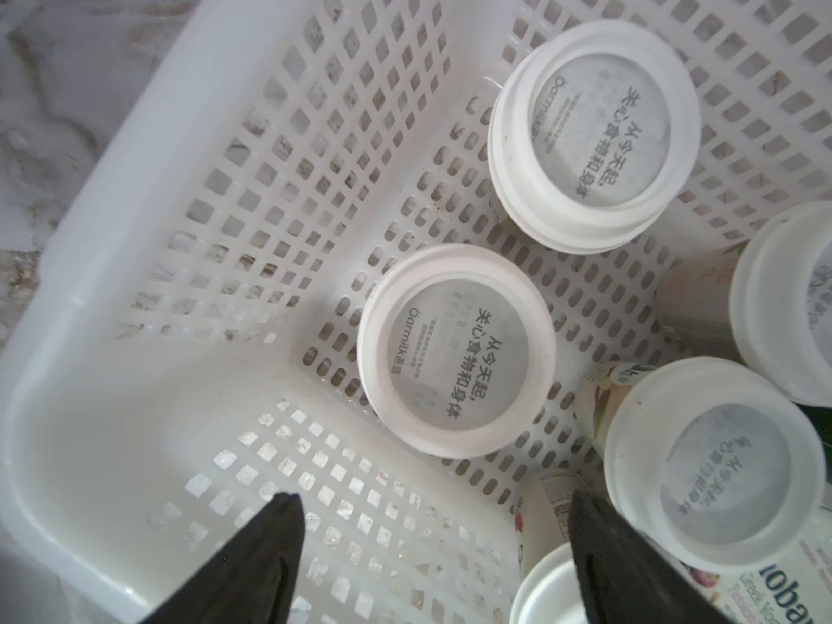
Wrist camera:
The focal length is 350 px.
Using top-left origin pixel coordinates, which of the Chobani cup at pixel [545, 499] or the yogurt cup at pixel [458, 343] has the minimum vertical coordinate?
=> the yogurt cup
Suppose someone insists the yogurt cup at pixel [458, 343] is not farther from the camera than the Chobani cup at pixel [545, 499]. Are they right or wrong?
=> right
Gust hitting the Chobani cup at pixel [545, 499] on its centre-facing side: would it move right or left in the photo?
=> right
